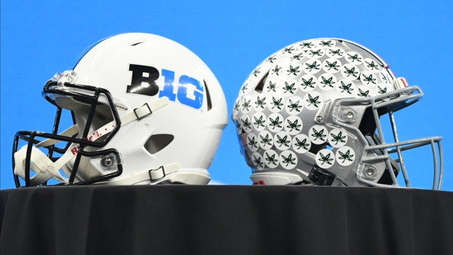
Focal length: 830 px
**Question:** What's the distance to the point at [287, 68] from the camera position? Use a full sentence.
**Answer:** From the viewpoint of this photo, the point at [287, 68] is 1.37 metres away.

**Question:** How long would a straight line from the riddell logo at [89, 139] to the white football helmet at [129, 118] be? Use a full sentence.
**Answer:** A straight line from the riddell logo at [89, 139] to the white football helmet at [129, 118] would be 0.07 metres long.

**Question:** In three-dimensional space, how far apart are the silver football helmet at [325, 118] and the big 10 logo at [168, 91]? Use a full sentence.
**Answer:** The distance of the silver football helmet at [325, 118] from the big 10 logo at [168, 91] is about 0.25 metres.

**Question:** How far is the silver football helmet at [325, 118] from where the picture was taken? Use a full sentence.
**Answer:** The camera sees the silver football helmet at [325, 118] at a depth of 1.32 metres.

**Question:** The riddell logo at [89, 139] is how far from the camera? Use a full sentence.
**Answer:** The camera sees the riddell logo at [89, 139] at a depth of 1.28 metres.

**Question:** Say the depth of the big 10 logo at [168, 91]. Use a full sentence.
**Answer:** The image puts the big 10 logo at [168, 91] at a depth of 1.31 metres.

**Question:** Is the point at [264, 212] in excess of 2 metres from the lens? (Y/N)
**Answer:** N

